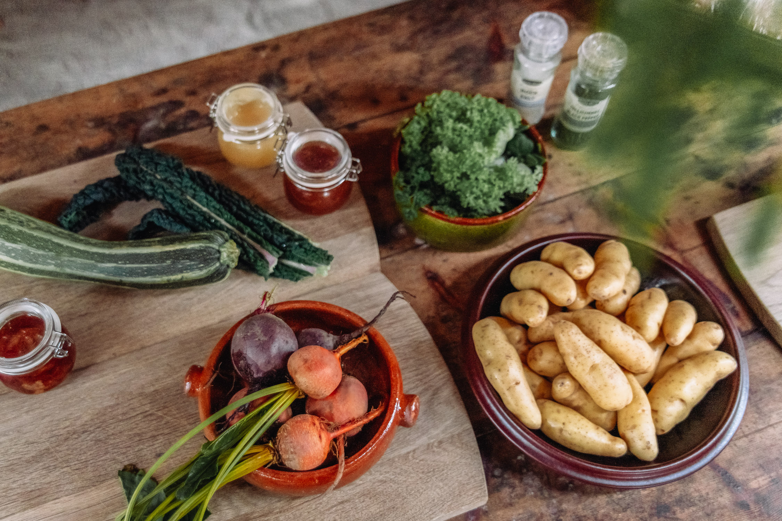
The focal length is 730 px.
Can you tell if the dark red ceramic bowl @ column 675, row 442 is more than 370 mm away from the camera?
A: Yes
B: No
A
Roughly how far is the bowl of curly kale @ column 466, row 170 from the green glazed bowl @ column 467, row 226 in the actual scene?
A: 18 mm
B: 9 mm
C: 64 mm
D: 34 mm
C
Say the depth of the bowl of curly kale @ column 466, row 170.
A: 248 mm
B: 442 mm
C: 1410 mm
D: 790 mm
D
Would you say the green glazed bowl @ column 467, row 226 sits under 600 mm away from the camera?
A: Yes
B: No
B
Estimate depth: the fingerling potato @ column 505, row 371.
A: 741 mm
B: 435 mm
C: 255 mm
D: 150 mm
A
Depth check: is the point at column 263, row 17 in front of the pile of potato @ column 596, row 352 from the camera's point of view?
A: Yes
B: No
B
